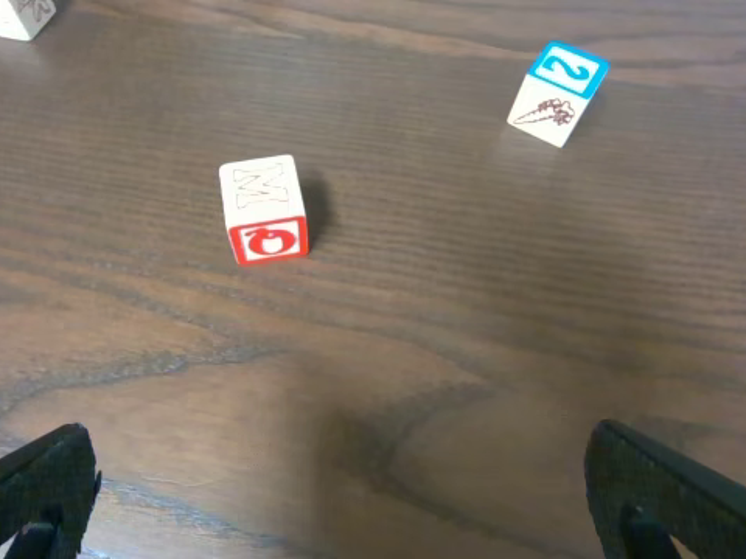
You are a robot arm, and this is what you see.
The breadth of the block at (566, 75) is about 30 millimeters.
